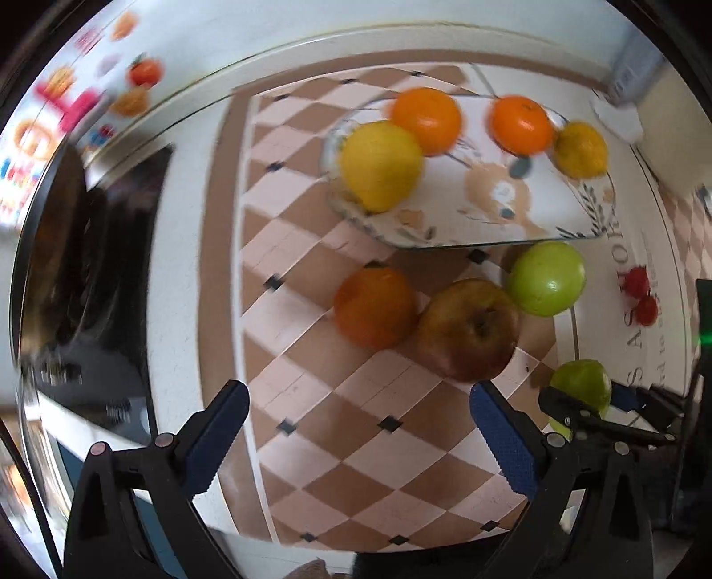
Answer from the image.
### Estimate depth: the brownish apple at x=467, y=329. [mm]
140 millimeters

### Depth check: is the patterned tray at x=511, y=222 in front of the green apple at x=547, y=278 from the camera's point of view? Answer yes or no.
no

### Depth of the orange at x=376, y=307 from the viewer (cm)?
15.5 centimeters

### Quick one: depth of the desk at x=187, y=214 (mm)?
250 millimeters

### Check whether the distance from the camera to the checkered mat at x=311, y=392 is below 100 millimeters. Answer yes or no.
no

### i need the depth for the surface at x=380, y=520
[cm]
17.8 centimeters

